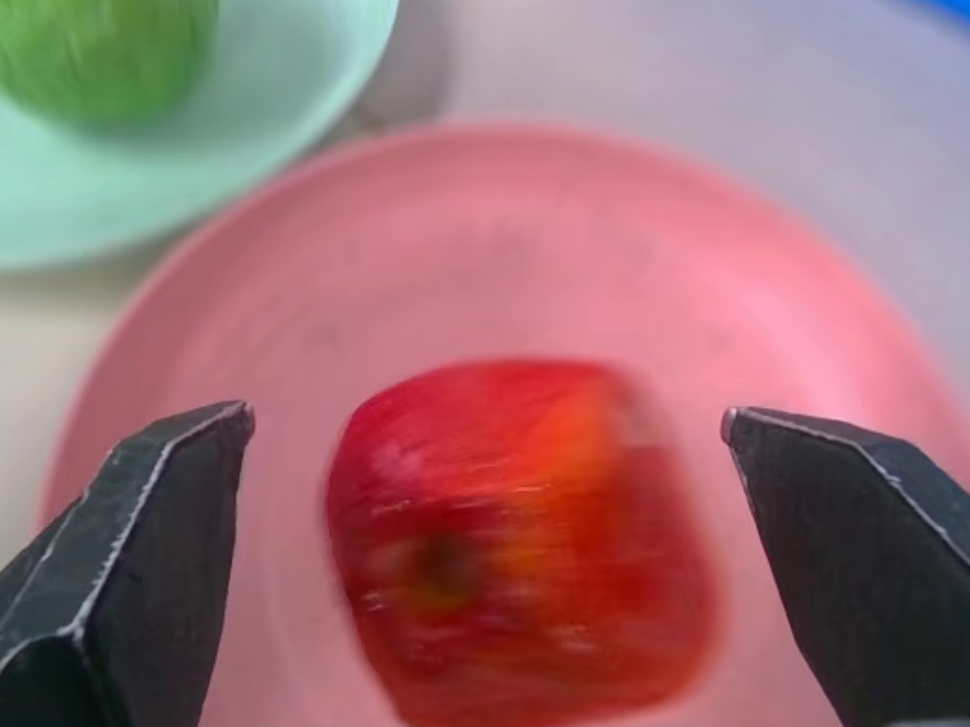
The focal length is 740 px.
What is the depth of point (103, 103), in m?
0.187
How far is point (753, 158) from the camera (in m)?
0.223
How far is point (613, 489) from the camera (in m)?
0.102
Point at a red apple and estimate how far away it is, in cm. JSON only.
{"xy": [519, 542], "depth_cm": 9.7}
